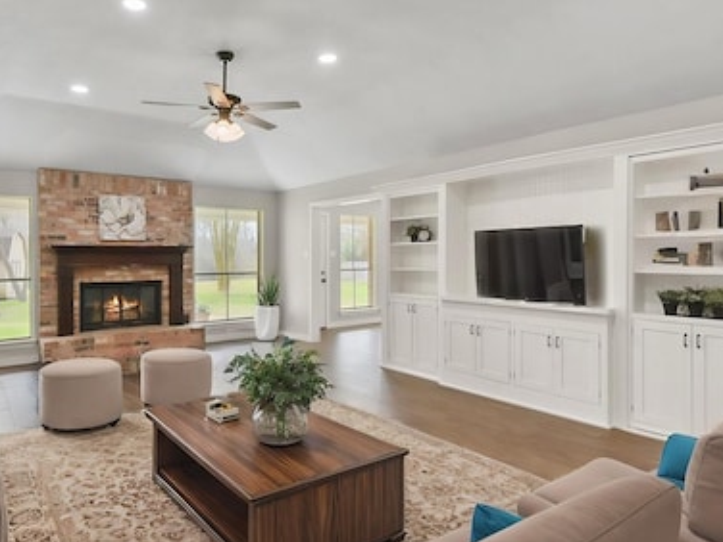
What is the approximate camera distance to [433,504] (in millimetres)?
3027

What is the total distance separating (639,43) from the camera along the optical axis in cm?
382

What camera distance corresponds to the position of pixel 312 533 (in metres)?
2.31

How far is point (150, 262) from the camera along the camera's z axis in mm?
7201

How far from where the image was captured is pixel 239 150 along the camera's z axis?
24.0 feet

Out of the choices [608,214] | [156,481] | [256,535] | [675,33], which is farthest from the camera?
[608,214]

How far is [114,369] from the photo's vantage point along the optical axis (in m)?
4.11

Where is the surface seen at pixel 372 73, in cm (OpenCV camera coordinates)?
(7, -180, 465)

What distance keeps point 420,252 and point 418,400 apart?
2152 mm

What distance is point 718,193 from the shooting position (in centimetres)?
411

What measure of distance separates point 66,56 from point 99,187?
3.19 meters

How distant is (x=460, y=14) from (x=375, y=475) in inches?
119

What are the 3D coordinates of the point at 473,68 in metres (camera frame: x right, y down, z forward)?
(0.92, -1.71, 4.38)

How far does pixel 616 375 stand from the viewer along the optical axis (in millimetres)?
4596

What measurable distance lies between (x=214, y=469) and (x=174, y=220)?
19.3ft

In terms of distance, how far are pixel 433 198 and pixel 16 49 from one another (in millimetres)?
4609

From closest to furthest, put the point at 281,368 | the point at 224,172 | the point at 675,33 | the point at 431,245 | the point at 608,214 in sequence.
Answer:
1. the point at 281,368
2. the point at 675,33
3. the point at 608,214
4. the point at 431,245
5. the point at 224,172

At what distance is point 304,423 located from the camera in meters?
2.66

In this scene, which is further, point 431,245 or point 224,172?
point 224,172

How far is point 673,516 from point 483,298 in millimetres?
4309

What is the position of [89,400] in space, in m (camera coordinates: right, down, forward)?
(-2.18, 1.03, 3.91)

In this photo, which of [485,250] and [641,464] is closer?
[641,464]

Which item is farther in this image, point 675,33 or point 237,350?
point 237,350
